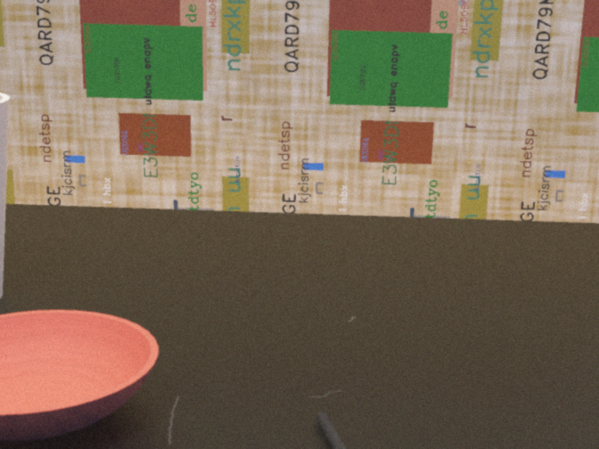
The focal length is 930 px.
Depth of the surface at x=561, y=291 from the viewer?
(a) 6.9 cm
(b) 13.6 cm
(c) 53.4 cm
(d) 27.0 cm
(c)
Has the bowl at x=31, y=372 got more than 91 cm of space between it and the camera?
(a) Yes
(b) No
(b)
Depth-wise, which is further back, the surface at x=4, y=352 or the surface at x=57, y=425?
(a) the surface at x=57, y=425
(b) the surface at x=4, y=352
(b)
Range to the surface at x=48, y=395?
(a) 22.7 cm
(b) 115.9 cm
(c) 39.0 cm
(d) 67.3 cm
(c)
